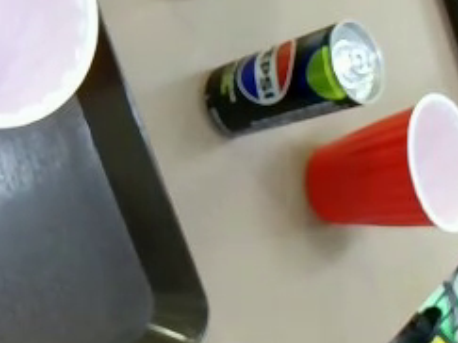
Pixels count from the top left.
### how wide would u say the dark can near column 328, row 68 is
Around 2.0 inches, I'd say.

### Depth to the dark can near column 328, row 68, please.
Depth: 15.3 inches.

